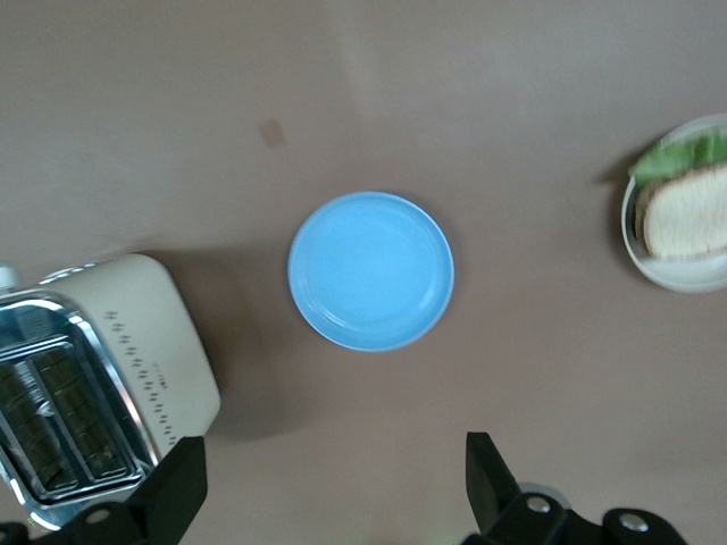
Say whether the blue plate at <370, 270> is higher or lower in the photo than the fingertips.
Higher
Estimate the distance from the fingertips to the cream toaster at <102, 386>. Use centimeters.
Approx. 33.5 cm
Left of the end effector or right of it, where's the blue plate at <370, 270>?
Right
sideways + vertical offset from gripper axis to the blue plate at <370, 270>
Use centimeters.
1.4 cm to the right / 3.7 cm up
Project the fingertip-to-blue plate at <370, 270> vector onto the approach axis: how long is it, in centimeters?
Approx. 38.8 cm
